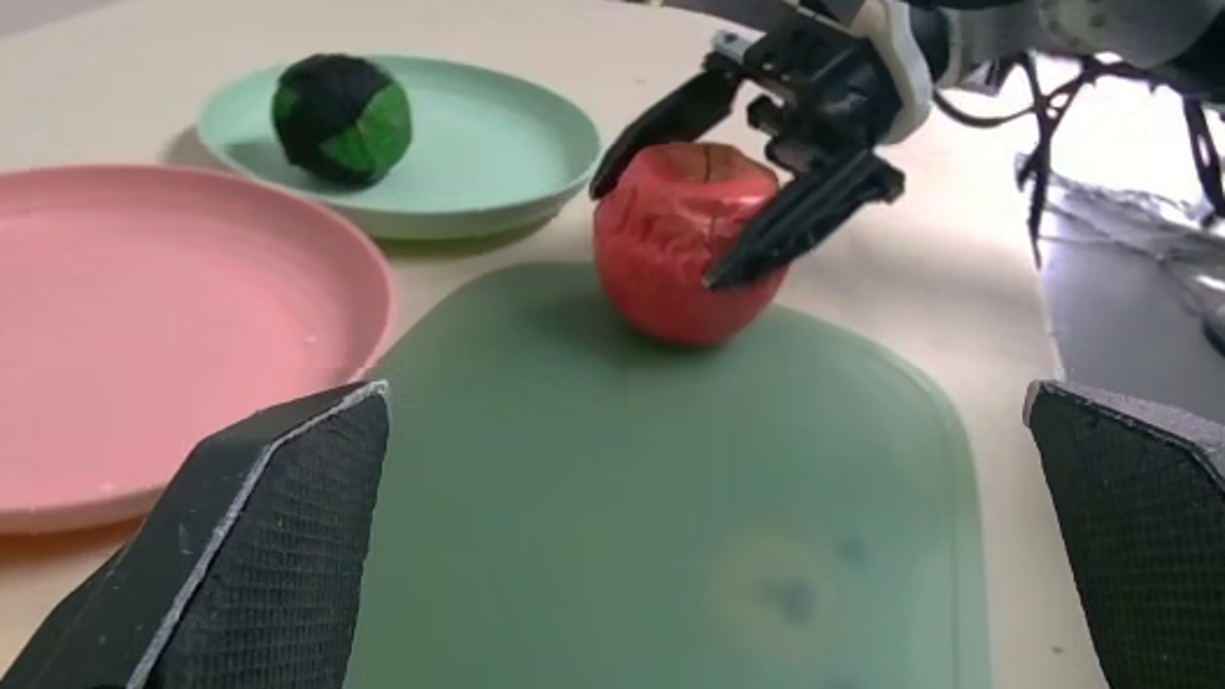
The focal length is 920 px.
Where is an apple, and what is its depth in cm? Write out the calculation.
Pixel: (681, 203)
Edge pixels: (689, 143), (689, 343)
Span in pixels = 343 - 143 = 200 px
True span ≈ 7.3 cm
Distance from the camera = focal length · true span / span in pixels = 920 · 7.3 / 200 = 33.6 cm
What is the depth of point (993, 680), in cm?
24.6
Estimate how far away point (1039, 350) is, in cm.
39.7
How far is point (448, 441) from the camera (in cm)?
29.1
